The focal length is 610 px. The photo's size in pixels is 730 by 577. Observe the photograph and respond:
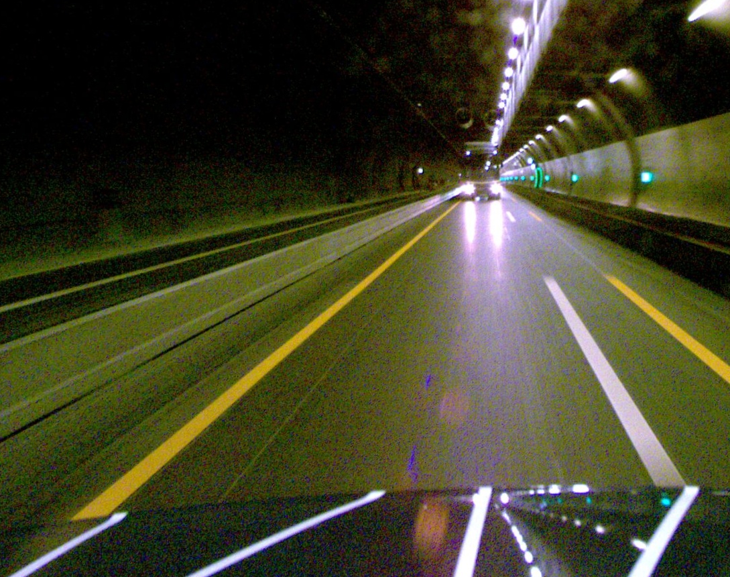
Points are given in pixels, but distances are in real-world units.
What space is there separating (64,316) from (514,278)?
6.41 metres

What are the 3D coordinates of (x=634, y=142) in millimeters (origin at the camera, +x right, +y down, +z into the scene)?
(11499, -6014, 23656)

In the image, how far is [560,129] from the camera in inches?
1581

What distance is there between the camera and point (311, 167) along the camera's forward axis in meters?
36.1

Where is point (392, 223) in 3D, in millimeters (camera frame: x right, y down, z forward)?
(1009, -2016, 19050)

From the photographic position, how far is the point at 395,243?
1573 centimetres

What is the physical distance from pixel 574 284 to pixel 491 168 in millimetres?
32976

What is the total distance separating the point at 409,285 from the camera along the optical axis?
9815 mm

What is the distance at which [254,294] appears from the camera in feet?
27.7

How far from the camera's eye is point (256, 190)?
28.3 m

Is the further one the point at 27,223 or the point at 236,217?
the point at 236,217

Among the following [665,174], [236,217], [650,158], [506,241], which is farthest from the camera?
[236,217]

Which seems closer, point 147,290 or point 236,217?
point 147,290

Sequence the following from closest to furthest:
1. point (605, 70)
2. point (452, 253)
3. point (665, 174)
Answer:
1. point (452, 253)
2. point (605, 70)
3. point (665, 174)

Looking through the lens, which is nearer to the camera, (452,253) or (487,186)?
(452,253)

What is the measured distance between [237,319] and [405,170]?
6866 cm

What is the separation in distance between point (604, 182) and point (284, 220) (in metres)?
17.3

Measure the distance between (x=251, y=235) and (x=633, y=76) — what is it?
1367 centimetres

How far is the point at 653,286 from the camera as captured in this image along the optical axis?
8.36 metres

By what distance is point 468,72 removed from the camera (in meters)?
35.2

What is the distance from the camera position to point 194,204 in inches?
893

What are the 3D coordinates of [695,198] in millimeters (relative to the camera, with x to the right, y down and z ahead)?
(10251, -2639, 17125)

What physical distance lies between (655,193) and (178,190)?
1712 centimetres
